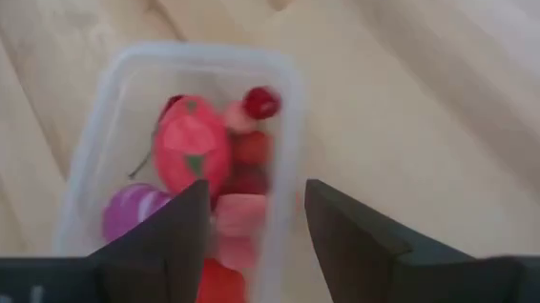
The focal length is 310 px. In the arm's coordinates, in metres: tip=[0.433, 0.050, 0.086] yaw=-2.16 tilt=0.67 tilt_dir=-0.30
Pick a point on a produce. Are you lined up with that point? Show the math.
Produce: pixel (191, 144)
Where the gripper would land if lowered straight down: (275, 199)
Error right in the image ≈ -0.044 m
Error up in the image ≈ 0.030 m
Image right, in the arm's axes = (cos(yaw), sin(yaw)) = (cos(-2.16), sin(-2.16)) = (-0.556, -0.831)
Image up, in the arm's axes = (-sin(yaw), cos(yaw)) = (0.831, -0.556)
Move = error right × image right + error up × image up = -0.044 × (-0.556, -0.831) + 0.030 × (0.831, -0.556) = (0.049, 0.020) m
Goal = tip + move = (0.433, 0.050) + (0.049, 0.020) = (0.482, 0.070) m
Length of the move = √(0.049² + 0.020²) = 0.053 m
Lined up (within 0.02 m)? 0.053 ≥ 0.02, so no
